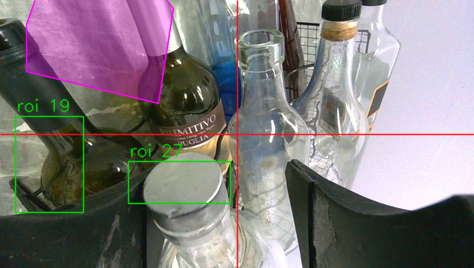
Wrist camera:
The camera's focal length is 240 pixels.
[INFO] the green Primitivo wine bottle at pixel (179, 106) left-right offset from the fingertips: 4.4 cm to the left.
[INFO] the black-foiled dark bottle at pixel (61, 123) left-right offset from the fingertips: 10.5 cm to the left.
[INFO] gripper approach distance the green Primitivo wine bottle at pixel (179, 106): 6.0 cm.
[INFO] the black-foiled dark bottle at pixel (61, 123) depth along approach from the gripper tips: 1.7 cm.
